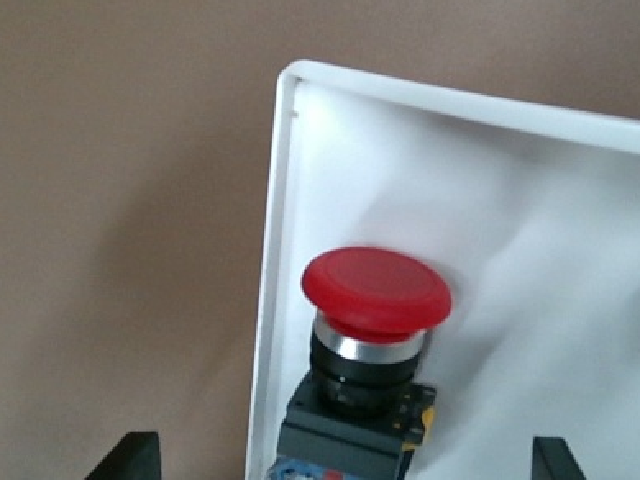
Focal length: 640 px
Q: Would the red cap make it through a 0.05 m-wide passage? Write 1 for yes and 0 for no.
A: 1
